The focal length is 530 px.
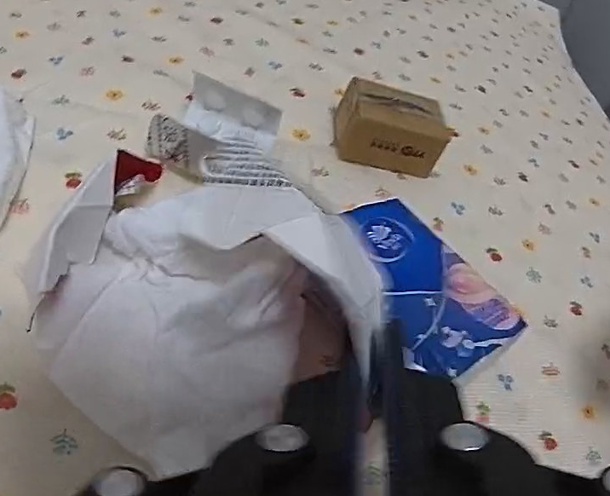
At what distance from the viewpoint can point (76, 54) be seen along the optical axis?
23.1cm

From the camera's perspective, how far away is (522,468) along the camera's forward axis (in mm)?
70

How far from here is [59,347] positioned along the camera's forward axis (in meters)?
0.143

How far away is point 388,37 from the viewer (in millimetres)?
333

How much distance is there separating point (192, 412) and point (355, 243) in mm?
66

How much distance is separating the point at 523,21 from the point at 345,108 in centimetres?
35.1

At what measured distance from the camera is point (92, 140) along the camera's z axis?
0.200 meters

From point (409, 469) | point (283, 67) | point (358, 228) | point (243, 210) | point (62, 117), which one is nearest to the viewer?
point (409, 469)

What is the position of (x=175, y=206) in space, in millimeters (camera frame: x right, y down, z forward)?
(-39, -12, 153)

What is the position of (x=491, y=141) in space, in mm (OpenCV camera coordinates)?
(107, -61, 285)

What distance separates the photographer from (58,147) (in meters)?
0.192

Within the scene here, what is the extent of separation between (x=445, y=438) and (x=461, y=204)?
0.573 feet

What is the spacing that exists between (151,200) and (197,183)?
2.1cm

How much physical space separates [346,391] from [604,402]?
147 millimetres

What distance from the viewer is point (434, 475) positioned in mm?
75

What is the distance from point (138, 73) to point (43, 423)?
0.556 feet

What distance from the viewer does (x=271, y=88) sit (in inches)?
10.05

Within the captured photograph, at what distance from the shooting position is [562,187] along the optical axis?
275 millimetres

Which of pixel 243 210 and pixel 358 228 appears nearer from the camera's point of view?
pixel 243 210

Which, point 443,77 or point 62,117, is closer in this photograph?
point 62,117

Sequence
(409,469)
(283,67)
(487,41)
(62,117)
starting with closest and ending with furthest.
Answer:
(409,469)
(62,117)
(283,67)
(487,41)

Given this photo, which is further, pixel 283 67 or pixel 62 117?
pixel 283 67

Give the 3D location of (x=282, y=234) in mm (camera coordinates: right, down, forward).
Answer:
(-6, -3, 130)
